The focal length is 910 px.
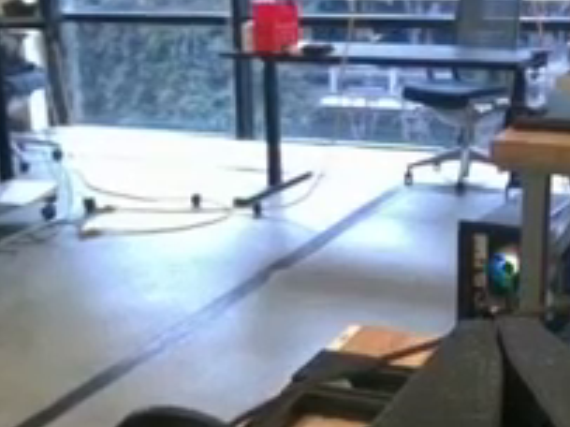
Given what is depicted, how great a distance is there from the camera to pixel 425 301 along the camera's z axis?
3.309m

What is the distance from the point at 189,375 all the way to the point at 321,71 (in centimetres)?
273.4

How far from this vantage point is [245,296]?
3.505 m

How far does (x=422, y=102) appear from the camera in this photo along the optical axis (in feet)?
15.022

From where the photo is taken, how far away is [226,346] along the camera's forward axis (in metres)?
3.048

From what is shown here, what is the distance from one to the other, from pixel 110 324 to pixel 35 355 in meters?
0.309

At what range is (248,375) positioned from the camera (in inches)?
111.88

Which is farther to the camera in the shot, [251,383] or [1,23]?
[1,23]

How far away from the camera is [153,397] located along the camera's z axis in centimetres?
274.3

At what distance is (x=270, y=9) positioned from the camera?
14.949 ft

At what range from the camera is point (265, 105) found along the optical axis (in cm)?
488.9

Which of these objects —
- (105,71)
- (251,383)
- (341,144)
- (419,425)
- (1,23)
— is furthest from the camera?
(105,71)

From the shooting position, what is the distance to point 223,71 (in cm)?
548.8

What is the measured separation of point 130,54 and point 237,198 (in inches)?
60.43

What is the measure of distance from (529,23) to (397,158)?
1.073m

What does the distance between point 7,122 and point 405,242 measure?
2206mm

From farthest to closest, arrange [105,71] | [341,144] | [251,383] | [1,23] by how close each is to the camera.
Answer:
[105,71], [341,144], [1,23], [251,383]

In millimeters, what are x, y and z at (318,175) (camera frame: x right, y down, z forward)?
(202, -210, 5086)

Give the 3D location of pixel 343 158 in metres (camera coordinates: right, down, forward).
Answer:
(0.350, -0.311, 5.198)

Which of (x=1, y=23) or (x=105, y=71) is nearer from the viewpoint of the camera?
(x=1, y=23)

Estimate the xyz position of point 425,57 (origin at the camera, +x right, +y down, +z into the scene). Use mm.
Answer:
(683, -751, 4335)

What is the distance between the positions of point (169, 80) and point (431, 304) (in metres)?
2.935
